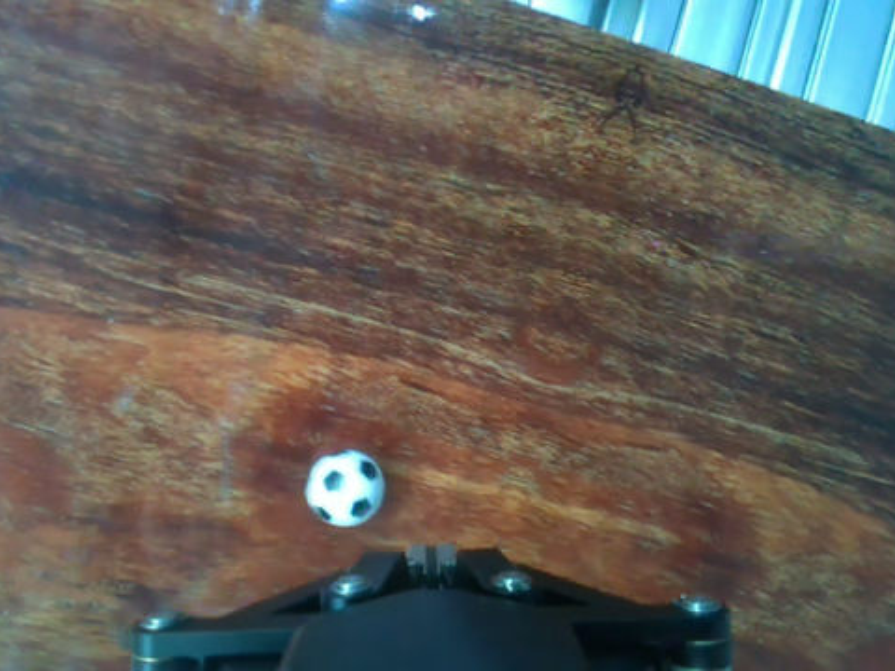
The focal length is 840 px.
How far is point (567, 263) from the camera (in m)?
0.403
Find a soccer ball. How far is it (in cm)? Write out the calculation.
Pixel: (344, 487)
Endpoints: (308, 499), (382, 480)
Apparent size = sqrt((382 - 308)^2 + (499 - 480)^2) = 76 px
Actual size ≈ 3.3 cm
Depth = focal length * actual size / apparent size = 840 * 3.3 / 76 = 36.5 cm
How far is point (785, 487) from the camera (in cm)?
43.5
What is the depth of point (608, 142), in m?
0.405
